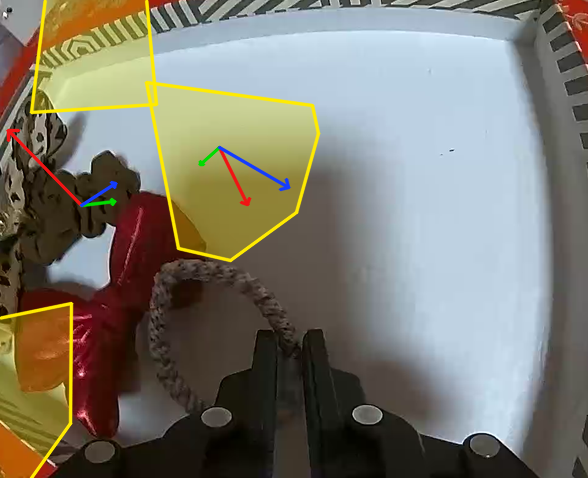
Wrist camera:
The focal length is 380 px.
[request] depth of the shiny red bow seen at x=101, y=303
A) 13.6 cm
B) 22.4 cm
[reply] A
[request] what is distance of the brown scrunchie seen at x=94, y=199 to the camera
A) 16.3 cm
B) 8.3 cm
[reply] A
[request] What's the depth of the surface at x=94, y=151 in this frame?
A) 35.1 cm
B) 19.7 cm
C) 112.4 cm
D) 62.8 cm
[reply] B
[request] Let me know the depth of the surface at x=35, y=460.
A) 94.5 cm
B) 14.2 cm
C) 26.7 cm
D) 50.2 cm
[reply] B
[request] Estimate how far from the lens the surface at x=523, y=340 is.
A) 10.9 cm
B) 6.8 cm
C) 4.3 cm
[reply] A
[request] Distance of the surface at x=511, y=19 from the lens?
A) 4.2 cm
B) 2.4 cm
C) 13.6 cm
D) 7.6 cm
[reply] C
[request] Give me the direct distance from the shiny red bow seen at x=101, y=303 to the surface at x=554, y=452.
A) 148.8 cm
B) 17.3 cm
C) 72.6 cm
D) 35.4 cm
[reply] B
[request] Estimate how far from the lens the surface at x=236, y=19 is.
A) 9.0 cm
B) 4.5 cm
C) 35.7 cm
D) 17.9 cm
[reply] D
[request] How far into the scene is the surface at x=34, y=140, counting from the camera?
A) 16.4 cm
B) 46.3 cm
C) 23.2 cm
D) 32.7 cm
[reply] A
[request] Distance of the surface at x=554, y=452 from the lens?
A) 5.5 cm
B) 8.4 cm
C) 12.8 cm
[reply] B
